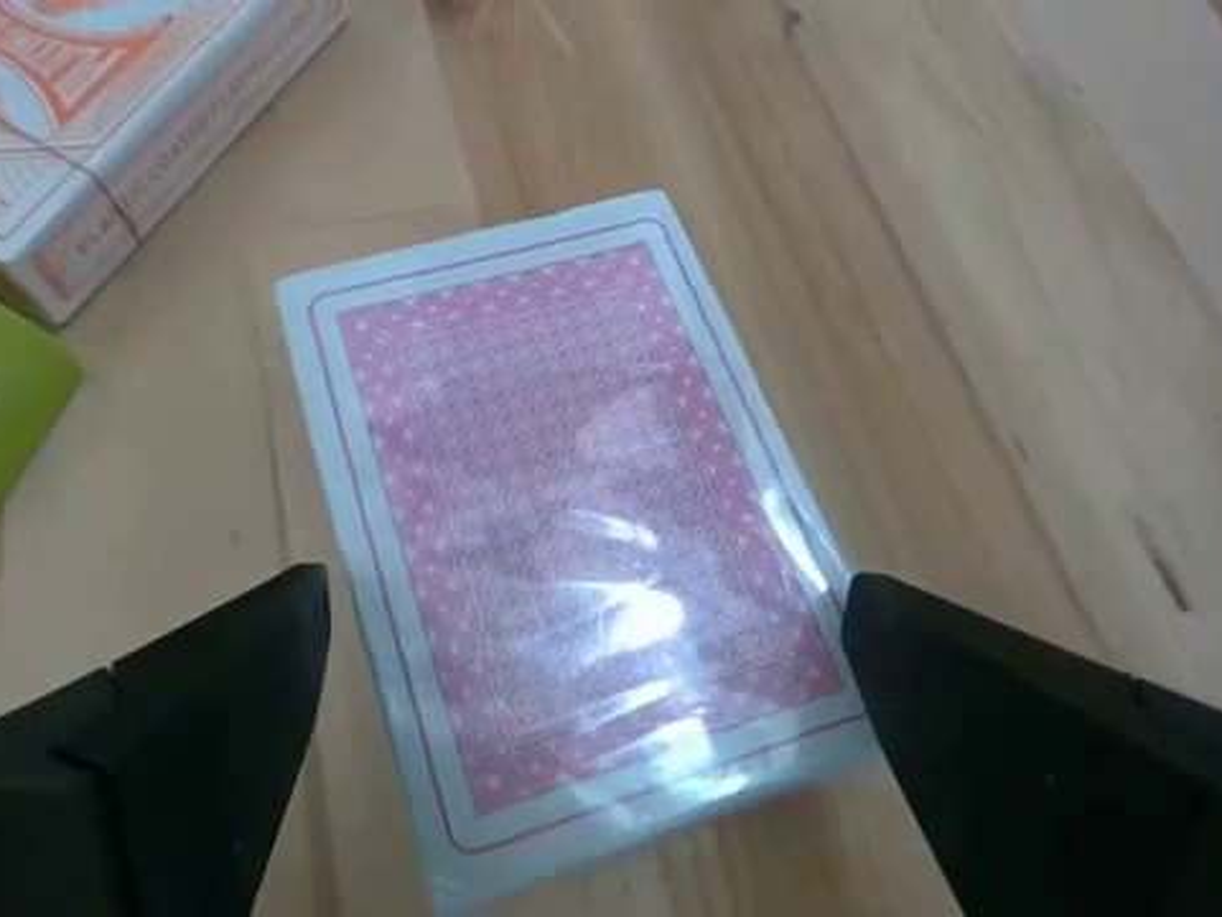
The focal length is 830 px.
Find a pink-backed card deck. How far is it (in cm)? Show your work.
Pixel: (602, 576)
Edges: (504, 228), (665, 829)
Span in the image = sqrt((665 - 504)^2 + (829 - 228)^2) = 622 px
Physical span ≈ 10.3 cm
Depth = focal length * physical span / span in the image = 830 * 10.3 / 622 = 13.7 cm
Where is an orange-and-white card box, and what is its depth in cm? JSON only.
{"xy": [24, 118], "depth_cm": 13.7}
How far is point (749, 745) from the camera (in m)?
0.12
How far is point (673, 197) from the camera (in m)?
0.16
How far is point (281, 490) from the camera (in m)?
0.13
